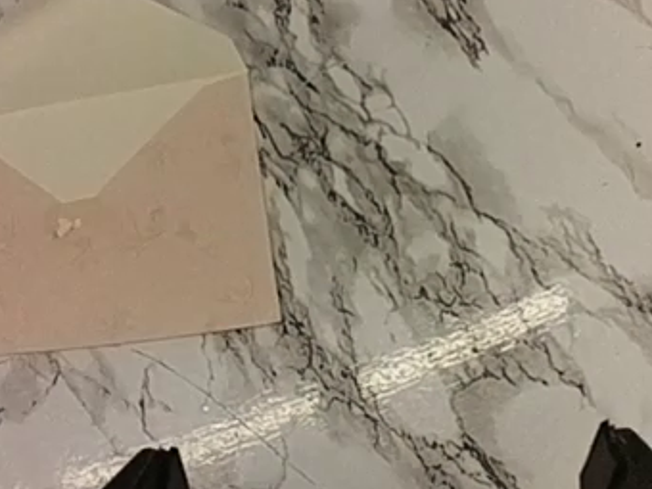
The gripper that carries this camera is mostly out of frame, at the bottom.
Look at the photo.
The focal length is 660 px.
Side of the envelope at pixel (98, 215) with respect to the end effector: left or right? Left, no doubt.
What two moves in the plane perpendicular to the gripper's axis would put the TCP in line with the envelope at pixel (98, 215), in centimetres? Shift 11.3 cm to the left and 5.3 cm down.
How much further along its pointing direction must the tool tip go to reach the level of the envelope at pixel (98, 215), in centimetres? About 16.4 cm, forward only.
